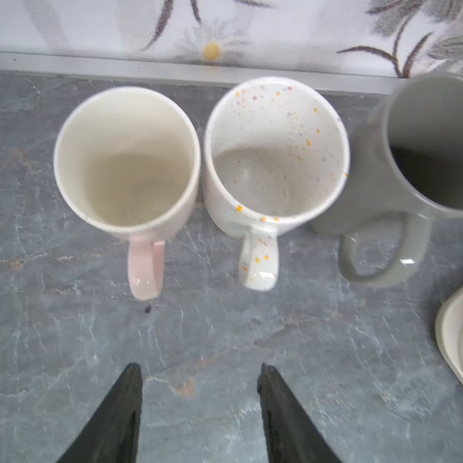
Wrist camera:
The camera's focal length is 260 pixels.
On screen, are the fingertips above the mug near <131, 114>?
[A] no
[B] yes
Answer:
[A] no
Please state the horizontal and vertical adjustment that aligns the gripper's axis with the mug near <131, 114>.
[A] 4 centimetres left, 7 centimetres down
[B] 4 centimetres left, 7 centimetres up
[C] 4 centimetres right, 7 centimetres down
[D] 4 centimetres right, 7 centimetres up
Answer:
[B] 4 centimetres left, 7 centimetres up
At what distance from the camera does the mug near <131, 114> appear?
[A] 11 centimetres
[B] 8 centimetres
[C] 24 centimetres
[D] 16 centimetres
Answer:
[D] 16 centimetres
